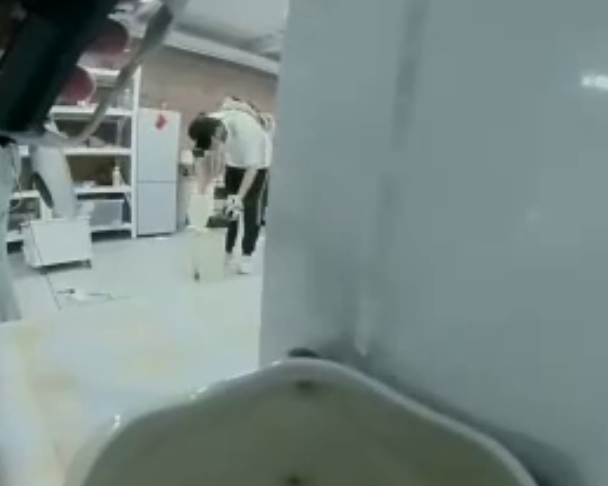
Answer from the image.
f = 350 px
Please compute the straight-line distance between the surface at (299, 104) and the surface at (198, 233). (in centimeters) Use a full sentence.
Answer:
The surface at (198, 233) lies at a distance from the surface at (299, 104) of about 263.4 cm.
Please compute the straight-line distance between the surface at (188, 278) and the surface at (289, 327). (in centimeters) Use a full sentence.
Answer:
The surface at (289, 327) lies at a distance from the surface at (188, 278) of about 270.9 cm.
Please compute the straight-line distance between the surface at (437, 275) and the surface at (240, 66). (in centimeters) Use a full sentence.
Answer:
The surface at (240, 66) lies at a distance from the surface at (437, 275) of about 559.8 cm.
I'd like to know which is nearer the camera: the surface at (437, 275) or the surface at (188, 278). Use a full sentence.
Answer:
Of the surface at (437, 275) and the surface at (188, 278), the lower depth value goes to the surface at (437, 275).
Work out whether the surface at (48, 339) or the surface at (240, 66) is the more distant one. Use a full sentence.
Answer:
Looking at the surface at (48, 339) and the surface at (240, 66), the one further back is the surface at (240, 66).
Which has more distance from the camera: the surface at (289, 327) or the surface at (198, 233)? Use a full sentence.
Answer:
Ranking the surface at (198, 233) and the surface at (289, 327) by depth, the farther comes out as the surface at (198, 233).
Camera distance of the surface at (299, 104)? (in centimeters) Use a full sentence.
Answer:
The camera sees the surface at (299, 104) at a depth of 14.0 cm.
